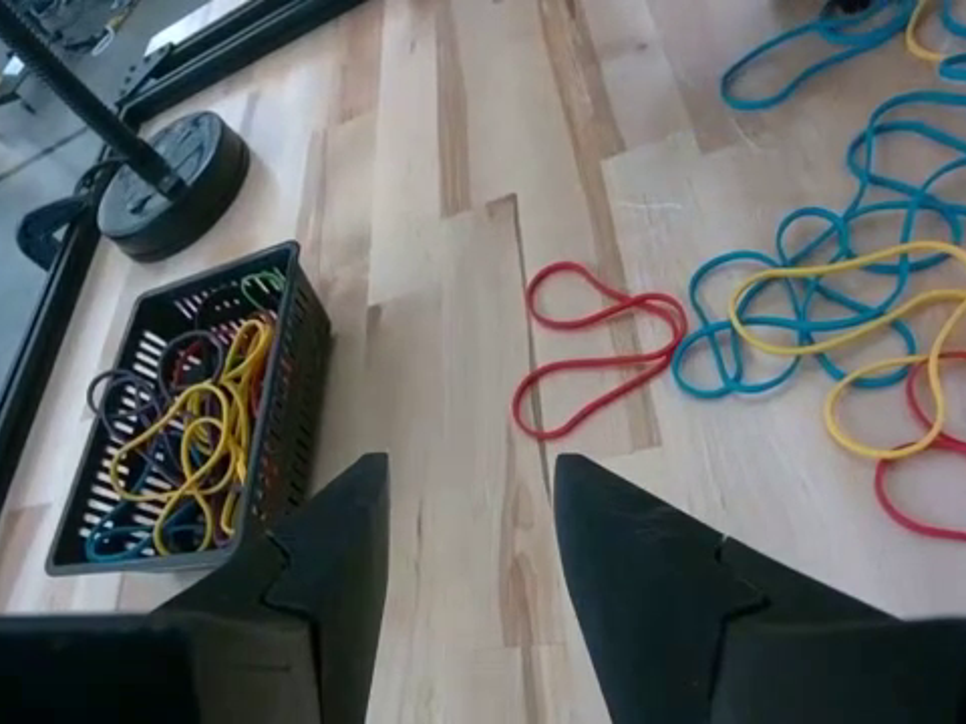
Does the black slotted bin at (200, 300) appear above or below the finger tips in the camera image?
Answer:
above
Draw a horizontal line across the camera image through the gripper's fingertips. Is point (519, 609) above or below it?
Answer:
below
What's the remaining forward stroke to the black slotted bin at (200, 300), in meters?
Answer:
0.244
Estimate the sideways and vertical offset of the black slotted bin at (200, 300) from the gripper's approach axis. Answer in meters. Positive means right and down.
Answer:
[-0.126, 0.030]
